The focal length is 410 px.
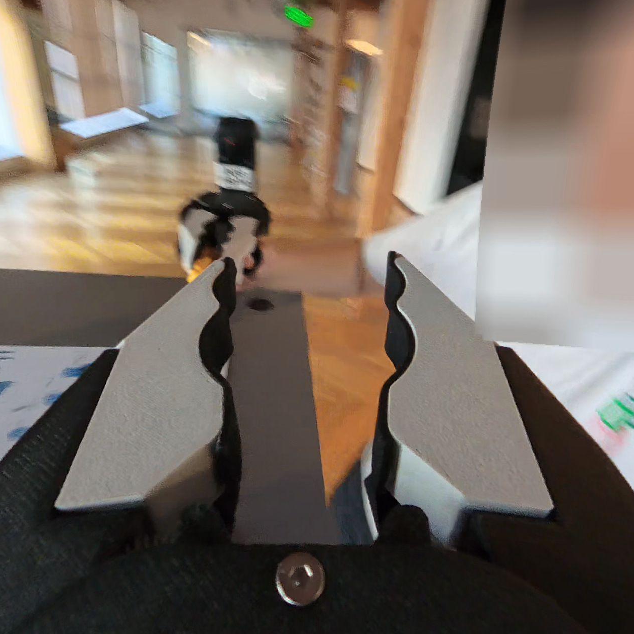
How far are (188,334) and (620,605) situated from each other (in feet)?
0.286

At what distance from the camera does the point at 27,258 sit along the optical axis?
3.157m

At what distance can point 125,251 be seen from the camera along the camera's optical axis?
3527mm

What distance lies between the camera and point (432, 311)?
104 millimetres

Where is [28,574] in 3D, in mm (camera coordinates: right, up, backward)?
(-38, -34, -56)

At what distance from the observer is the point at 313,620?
0.160 feet

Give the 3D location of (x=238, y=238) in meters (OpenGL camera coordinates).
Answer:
(-0.075, 0.076, -0.378)

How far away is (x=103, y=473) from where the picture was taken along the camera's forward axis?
68 millimetres

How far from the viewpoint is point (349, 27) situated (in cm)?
384.8

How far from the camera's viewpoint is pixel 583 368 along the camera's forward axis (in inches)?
13.34

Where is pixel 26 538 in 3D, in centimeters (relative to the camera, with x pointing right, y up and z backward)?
(-4.2, -3.1, -6.0)

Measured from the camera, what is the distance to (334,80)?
13.359ft

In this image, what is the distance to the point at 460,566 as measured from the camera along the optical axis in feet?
0.175
